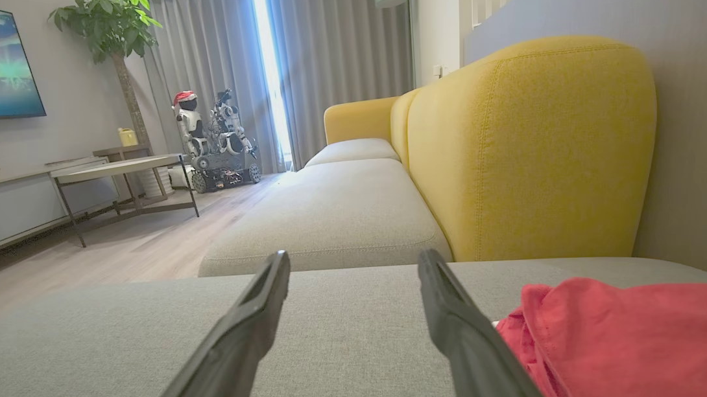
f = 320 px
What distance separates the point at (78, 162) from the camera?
Approximately 8 ft.
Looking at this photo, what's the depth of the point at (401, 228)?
Approximately 2 ft.
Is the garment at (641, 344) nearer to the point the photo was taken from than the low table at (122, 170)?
Yes.
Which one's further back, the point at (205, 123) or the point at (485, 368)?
The point at (205, 123).
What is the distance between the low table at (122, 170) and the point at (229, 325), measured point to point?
Approximately 8 ft.
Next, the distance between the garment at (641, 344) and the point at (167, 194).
Approximately 12 ft.
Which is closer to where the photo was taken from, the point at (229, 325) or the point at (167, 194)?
The point at (229, 325).
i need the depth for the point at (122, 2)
Approximately 9 ft.
